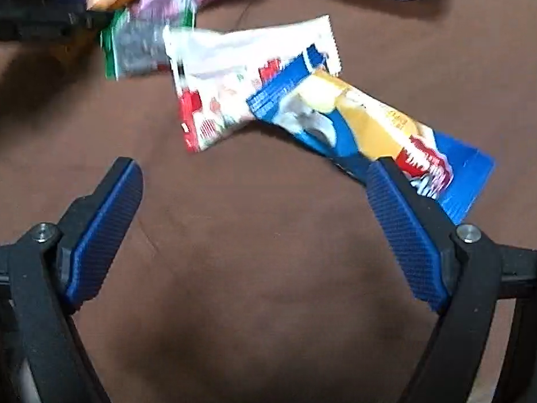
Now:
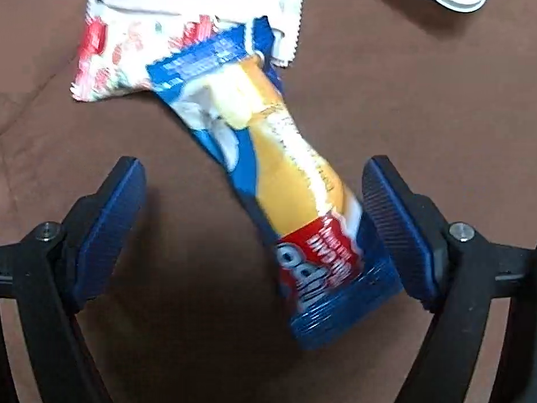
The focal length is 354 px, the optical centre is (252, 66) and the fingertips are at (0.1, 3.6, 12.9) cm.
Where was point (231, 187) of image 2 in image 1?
[335, 165]
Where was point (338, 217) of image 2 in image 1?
[419, 138]
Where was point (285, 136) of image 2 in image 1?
[362, 101]
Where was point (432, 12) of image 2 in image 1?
[420, 6]
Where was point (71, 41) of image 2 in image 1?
[169, 113]
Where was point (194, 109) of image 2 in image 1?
[291, 117]
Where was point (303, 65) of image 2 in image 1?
[350, 72]
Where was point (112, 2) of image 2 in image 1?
[195, 72]
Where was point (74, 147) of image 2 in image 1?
[200, 189]
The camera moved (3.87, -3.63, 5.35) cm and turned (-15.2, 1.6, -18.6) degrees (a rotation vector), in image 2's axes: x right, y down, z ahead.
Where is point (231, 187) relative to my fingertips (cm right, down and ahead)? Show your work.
Match in image 1: (335, 165)
Lens distortion: small
Corrected for the turn = (335, 165) rotated by (15.2, -1.6, 18.6) degrees = (302, 88)
Parallax in y = 88 − 187 = -99 px
Pixels from centre = 88 − 66 = 22 px
Depth = (focal length × move down − pixels from centre × move ahead) ÷ parallax = (354 × (-3.63) − 22 × 5.35) ÷ (-99) = (-1285.02 − 117.7) ÷ (-99) = -1402.72 ÷ (-99) = 14.2 cm
Right of the camera ≈ -0.9 cm
Down from the camera ≈ 5.1 cm
Offset = (right, down, depth) − fingertips = (-0.9, 5.1, 14.2) − (0.1, 3.6, 12.9) = (-1.0, 1.5, 1.3) cm
Between the fingers? maybe
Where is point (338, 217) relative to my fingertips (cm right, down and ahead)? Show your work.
Match in image 1: (419, 138)
Lens distortion: large, but it mostly cancels out here
Corrected for the turn = (419, 138) rotated by (15.2, -1.6, 18.6) degrees = (386, 90)
Parallax in y = 90 − 217 = -127 px
Pixels from centre = 90 − 66 = 24 px
Depth = (focal length × move down − pixels from centre × move ahead) ÷ parallax = (354 × (-3.63) − 24 × 5.35) ÷ (-127) = (-1285.02 − 128.4) ÷ (-127) = -1413.42 ÷ (-127) = 11.1 cm
Right of the camera ≈ 3.0 cm
Down from the camera ≈ 5.2 cm
Offset = (right, down, depth) − fingertips = (3.0, 5.2, 11.1) − (0.1, 3.6, 12.9) = (2.9, 1.6, -1.8) cm
Between the fingers? maybe
